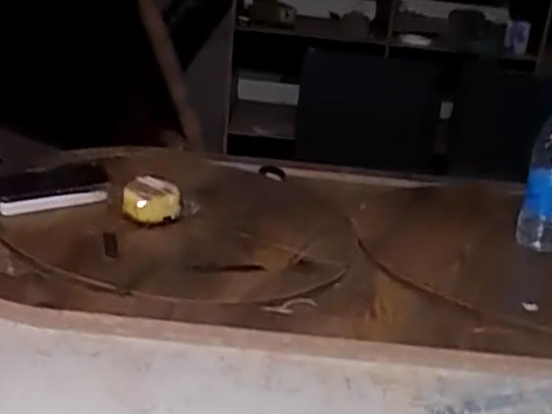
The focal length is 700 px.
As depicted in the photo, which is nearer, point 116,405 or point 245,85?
point 116,405

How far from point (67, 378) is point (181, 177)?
0.414 metres

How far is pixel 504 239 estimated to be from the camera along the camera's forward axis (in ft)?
2.996

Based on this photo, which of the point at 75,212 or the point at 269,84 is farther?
the point at 269,84

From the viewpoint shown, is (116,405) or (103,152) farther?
(103,152)

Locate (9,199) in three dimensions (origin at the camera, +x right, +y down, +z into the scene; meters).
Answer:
(-0.337, -0.010, 0.912)

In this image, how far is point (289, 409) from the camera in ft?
2.118

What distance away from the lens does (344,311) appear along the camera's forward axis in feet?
2.579

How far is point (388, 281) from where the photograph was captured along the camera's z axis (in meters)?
0.849

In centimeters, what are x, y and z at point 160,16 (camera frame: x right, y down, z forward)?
(-34.5, -57.1, 213.3)

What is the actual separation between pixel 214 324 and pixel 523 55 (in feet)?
6.179

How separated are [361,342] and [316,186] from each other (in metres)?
0.396

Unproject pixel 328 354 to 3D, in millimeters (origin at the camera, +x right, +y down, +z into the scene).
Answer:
(54, 152, 722)

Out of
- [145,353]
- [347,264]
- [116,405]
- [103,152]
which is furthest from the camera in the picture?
[103,152]

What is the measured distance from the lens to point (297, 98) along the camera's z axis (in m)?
2.422

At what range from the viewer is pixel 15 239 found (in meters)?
0.862

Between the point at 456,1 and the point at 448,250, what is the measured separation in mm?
1280

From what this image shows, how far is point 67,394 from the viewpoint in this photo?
658 millimetres

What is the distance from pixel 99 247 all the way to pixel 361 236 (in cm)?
33.3

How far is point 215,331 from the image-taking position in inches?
28.39

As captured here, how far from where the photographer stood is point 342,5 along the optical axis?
2110mm

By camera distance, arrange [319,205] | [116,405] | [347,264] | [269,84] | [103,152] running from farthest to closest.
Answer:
[269,84] → [103,152] → [319,205] → [347,264] → [116,405]

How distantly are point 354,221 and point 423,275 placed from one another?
0.129m
